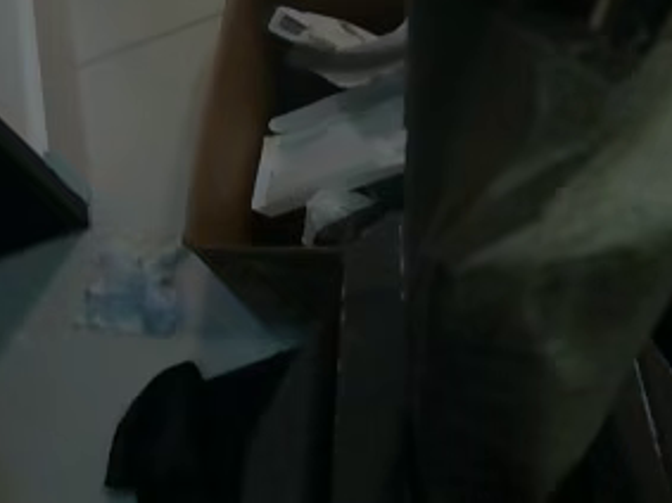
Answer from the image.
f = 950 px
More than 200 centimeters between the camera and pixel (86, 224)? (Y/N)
N
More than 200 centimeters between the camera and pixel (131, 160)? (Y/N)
N
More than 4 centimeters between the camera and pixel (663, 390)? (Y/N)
Y
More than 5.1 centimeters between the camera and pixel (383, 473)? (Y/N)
Y
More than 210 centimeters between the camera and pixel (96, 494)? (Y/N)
N
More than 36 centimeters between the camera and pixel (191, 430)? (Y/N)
Y
